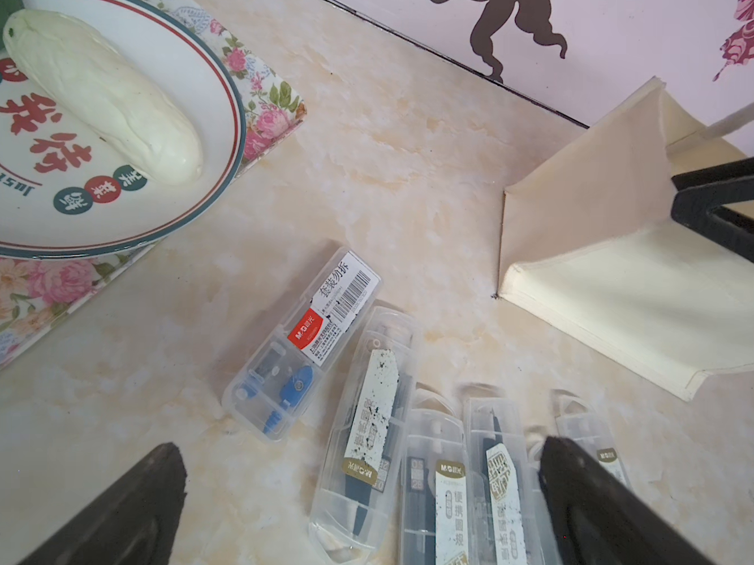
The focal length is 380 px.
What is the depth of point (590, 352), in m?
0.352
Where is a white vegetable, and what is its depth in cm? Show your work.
Location: (62, 53)
Opposite edges: (82, 120), (132, 65)
Span in pixels = sqrt((132 - 82)^2 + (120 - 65)^2) = 74 px
Physical span ≈ 4.0 cm
Depth = focal length * physical span / span in pixels = 380 * 4.0 / 74 = 20.5 cm
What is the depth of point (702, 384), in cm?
39.9
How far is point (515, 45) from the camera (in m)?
0.499
